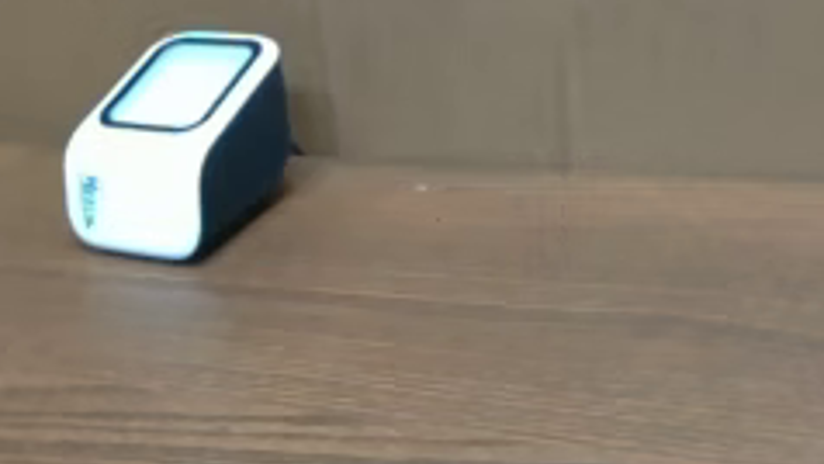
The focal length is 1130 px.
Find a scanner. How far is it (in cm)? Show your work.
Pixel: (181, 143)
Edges: (67, 147), (292, 147)
Apparent size = 292 - 67 = 225 px
Actual size: about 12.5 cm
Distance from the camera = focal length * actual size / apparent size = 1130 * 12.5 / 225 = 62.8 cm
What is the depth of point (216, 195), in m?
0.59
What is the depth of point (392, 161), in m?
0.69
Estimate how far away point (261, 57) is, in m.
0.62
